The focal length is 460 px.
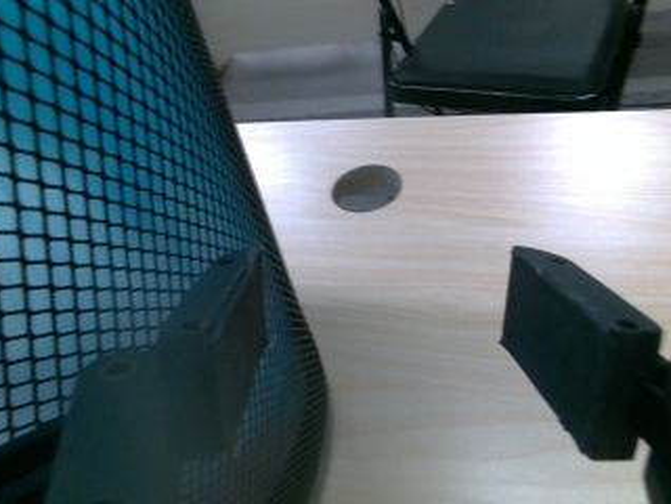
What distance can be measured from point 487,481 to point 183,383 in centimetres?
15.9

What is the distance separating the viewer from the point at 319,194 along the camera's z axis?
0.322m

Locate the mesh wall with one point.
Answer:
[59, 190]

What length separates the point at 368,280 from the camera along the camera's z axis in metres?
0.260

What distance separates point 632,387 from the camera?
0.067 meters

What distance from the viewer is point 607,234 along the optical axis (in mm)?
244

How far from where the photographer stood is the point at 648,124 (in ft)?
0.960

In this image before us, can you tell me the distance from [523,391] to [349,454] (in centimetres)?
8.1

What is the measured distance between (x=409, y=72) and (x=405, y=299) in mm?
743

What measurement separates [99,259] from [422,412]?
0.158 meters

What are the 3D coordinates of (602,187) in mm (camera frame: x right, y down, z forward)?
(159, -38, 266)

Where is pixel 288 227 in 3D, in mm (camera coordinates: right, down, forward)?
(-32, -16, 306)

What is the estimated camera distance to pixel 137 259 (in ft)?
0.318

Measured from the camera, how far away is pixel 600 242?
0.241m

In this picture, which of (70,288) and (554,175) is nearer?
(70,288)

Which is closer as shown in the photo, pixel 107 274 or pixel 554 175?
pixel 107 274

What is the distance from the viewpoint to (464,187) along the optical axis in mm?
293

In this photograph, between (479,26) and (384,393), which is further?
(479,26)
